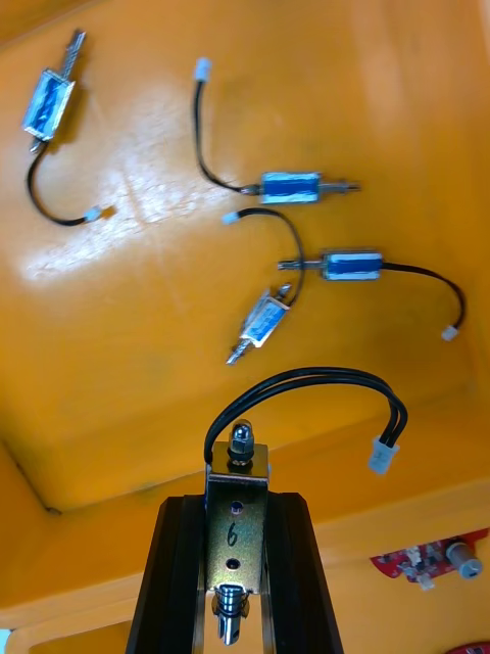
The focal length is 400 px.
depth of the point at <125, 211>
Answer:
I'd say 8.8 in.
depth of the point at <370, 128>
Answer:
I'd say 8.1 in.
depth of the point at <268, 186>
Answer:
I'd say 7.9 in.
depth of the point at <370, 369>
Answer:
I'd say 9.6 in.
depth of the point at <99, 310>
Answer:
I'd say 9.5 in.
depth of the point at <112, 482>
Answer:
I'd say 10.9 in.
